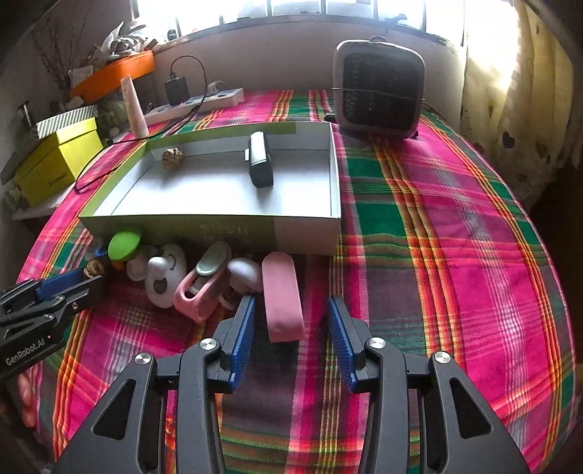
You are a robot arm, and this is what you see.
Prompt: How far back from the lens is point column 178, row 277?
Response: 0.125 m

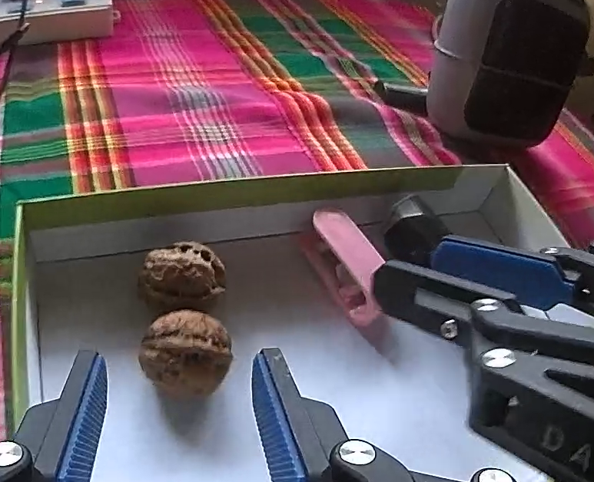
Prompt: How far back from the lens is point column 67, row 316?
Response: 0.160 m

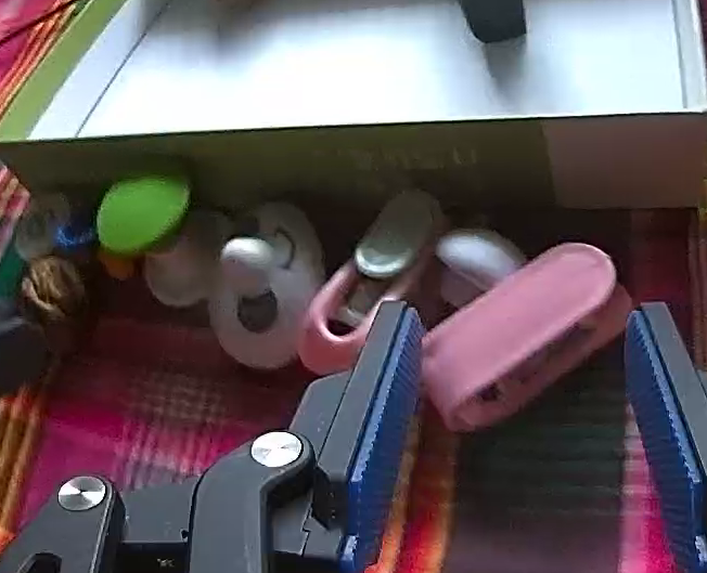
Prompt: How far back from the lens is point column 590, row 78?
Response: 0.187 m

